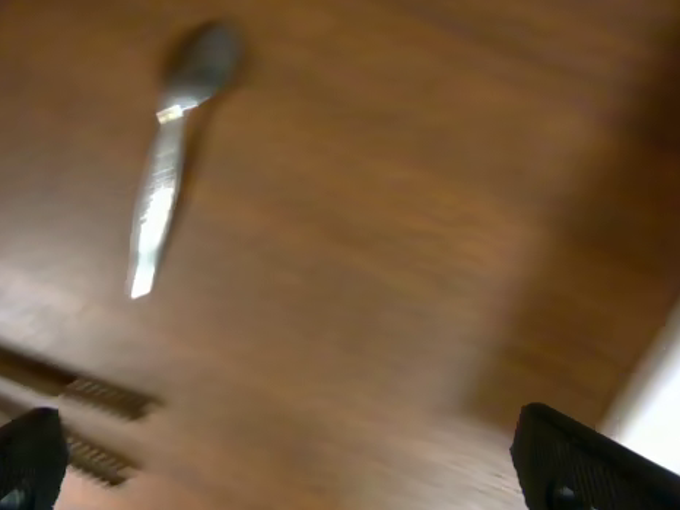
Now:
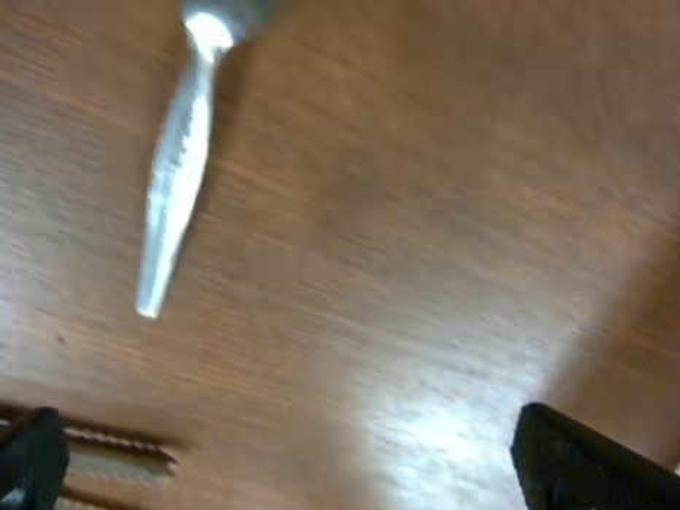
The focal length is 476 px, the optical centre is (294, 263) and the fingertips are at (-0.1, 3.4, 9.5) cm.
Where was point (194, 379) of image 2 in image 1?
[174, 348]
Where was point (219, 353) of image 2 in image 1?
[190, 329]
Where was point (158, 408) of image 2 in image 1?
[145, 369]
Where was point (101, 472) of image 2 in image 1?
[98, 420]
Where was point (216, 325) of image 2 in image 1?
[188, 308]
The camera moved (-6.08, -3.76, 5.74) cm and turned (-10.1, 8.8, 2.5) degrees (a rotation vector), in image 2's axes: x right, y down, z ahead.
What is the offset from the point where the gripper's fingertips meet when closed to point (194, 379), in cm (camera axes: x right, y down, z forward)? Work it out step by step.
Same point in image 1: (174, 348)
Lens distortion: small
With the camera's turn undone = (174, 348) rotated by (10.1, -8.8, -2.5) degrees = (97, 272)
Shift in y = 272 - 379 = -107 px
Pixels from centre = 272 - 263 = 9 px
Depth = (focal length · move down - pixels from centre · move ahead) / shift = (476 · (-3.76) - 9 · 5.74) / (-107) = (-1789.76 - 51.66) / (-107) = -1841.42 / (-107) = 17.2 cm
Right of the camera = (x - centre x) · depth / focal length = (194 - 294) · 17.2 / 476 = -3.6 cm
Down from the camera = (y - centre y) · depth / focal length = (379 - 263) · 17.2 / 476 = 4.2 cm
Offset = (right, down, depth) - fingertips = (-3.6, 4.2, 17.2) - (-0.1, 3.4, 9.5) = (-3.5, 0.8, 7.7) cm
Between the fingers? no
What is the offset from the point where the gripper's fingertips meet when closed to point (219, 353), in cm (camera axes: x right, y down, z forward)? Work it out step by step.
Same point in image 1: (190, 329)
Lens distortion: small
With the camera's turn undone = (190, 329) rotated by (10.1, -8.8, -2.5) degrees = (113, 252)
Shift in x = 113 - 219 = -106 px
Pixels from centre = 113 - 294 = -181 px
Depth = (focal length · move right - pixels from centre · move ahead) / shift = (476 · (-6.08) - (-181) · 5.74) / (-106) = (-2894.08 - (-1038.94)) / (-106) = -1855.14 / (-106) = 17.5 cm
Right of the camera = (x - centre x) · depth / focal length = (219 - 294) · 17.5 / 476 = -2.8 cm
Down from the camera = (y - centre y) · depth / focal length = (353 - 263) · 17.5 / 476 = 3.3 cm
Offset = (right, down, depth) - fingertips = (-2.8, 3.3, 17.5) - (-0.1, 3.4, 9.5) = (-2.7, -0.1, 8.0) cm
Between the fingers? no
